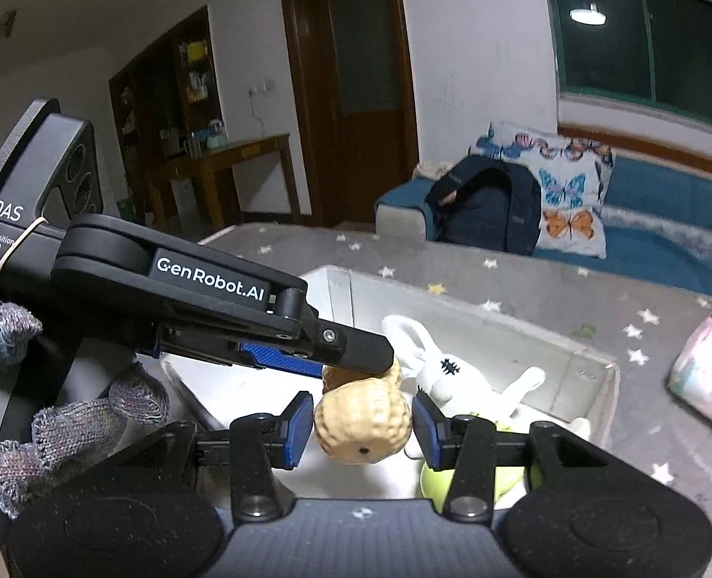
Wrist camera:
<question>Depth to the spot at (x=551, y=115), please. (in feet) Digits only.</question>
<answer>4.9</answer>
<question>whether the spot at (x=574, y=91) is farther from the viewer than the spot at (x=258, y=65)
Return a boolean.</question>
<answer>false</answer>
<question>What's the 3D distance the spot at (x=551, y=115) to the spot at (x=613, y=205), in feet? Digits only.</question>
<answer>1.8</answer>
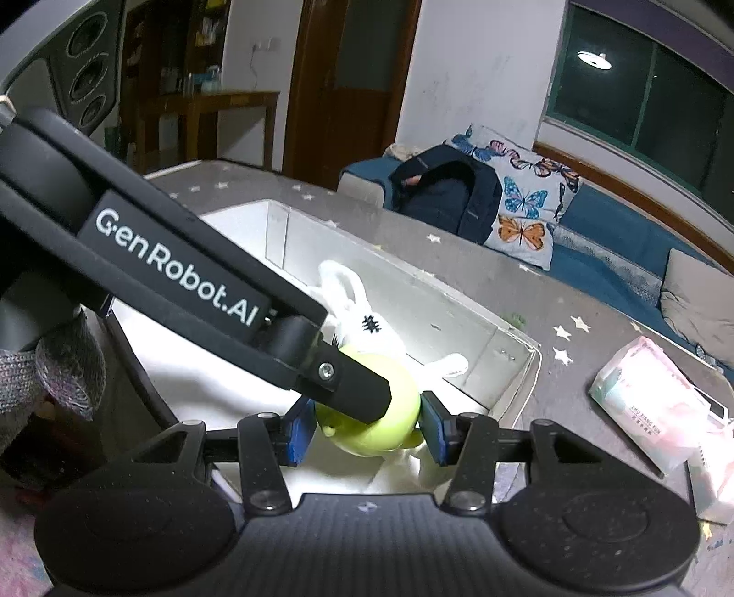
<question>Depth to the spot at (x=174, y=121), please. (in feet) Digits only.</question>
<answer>10.0</answer>
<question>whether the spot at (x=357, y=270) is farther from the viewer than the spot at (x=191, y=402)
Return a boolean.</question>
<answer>true</answer>
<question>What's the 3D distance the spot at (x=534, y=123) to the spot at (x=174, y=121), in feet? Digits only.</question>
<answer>12.3</answer>
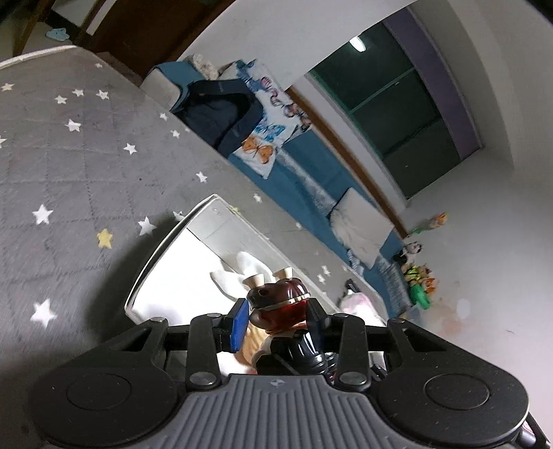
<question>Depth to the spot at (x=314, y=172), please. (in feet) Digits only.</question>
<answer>6.3</answer>
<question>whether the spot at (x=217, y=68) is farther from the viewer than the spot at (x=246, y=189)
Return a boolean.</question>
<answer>true</answer>
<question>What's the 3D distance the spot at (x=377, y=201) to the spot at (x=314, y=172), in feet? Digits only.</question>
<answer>3.2</answer>
